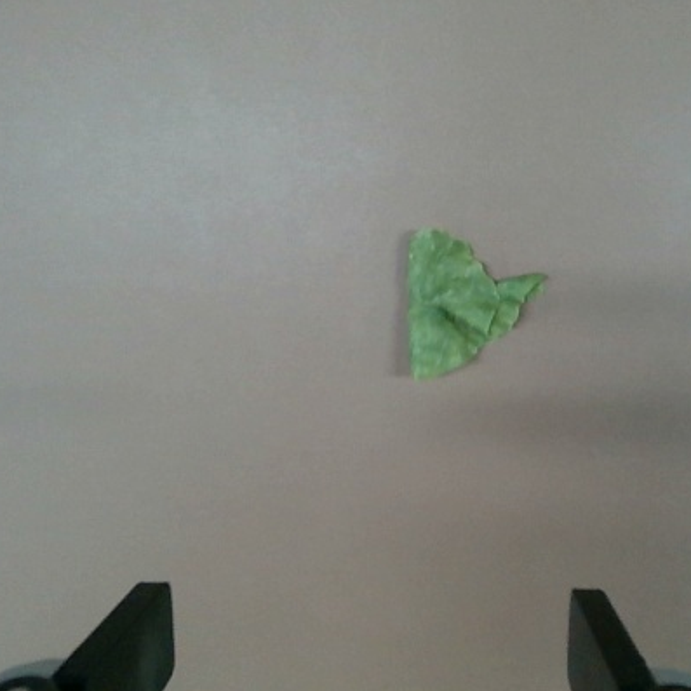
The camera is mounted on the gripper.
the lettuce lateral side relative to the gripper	Right
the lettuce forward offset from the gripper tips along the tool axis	35.7 cm
